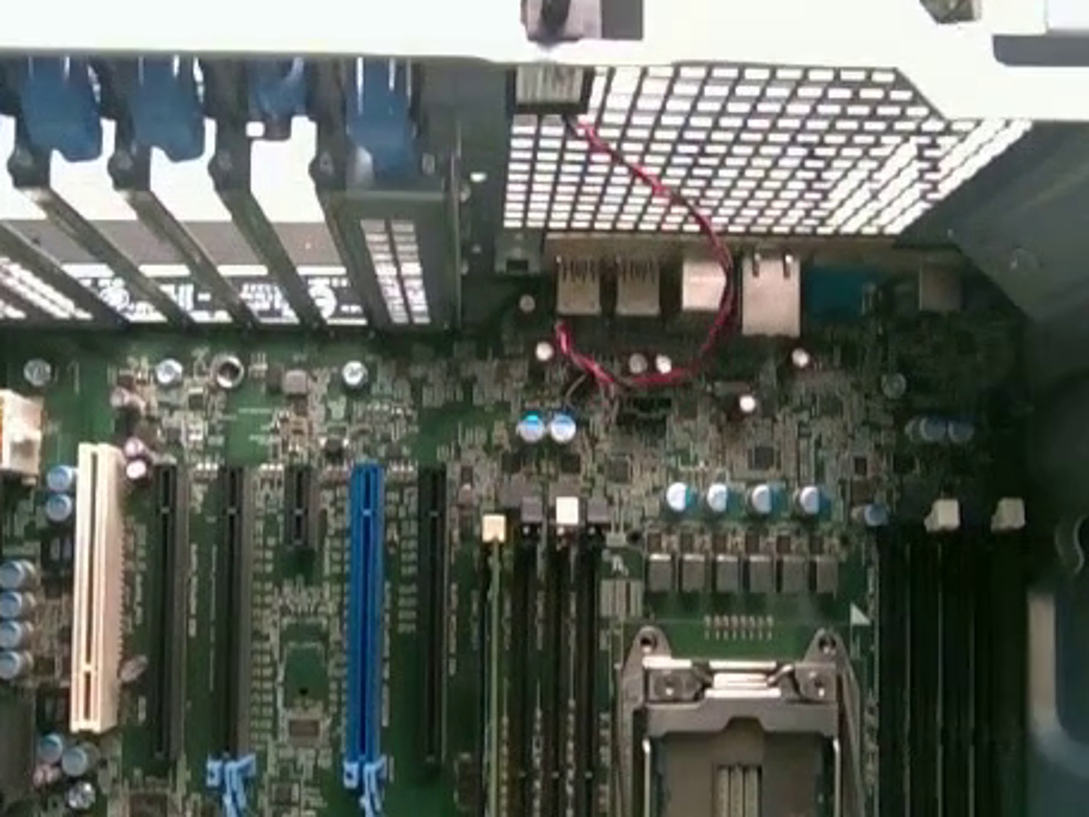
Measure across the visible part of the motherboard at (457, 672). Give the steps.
Physical span ≈ 26.5 cm
Edge pixels: (33, 703), (878, 642)
Apparent span = √((878 - 33)² + (703 - 642)²) = 847 px
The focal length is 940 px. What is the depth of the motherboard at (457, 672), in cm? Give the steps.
Distance = focal length × physical span / apparent span = 940 × 26.5 / 847 = 29.4 cm
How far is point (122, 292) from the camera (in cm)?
26.3
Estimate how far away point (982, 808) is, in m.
0.290
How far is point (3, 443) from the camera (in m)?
0.272
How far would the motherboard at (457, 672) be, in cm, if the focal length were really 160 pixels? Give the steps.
Distance = focal length × physical span / apparent span = 160 × 26.5 / 847 = 5.0 cm
